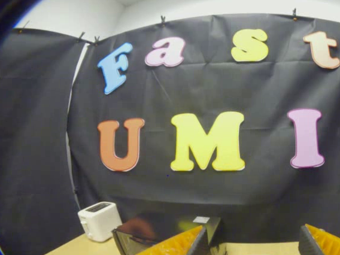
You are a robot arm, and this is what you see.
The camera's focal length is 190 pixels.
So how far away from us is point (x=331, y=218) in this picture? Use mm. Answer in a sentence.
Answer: Point (x=331, y=218) appears at a camera distance of 542 millimeters.
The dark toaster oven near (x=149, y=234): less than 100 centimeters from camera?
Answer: Yes
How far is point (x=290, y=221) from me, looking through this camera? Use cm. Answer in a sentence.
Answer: The range from the camera to point (x=290, y=221) is 64.0 centimeters.
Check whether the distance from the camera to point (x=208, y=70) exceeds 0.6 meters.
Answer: Yes
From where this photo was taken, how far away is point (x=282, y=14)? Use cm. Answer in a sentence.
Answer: Point (x=282, y=14) has a depth from the camera of 81.6 centimeters.
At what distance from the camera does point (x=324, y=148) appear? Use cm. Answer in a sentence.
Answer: Looking through the camera, point (x=324, y=148) is about 62.7 centimeters away.
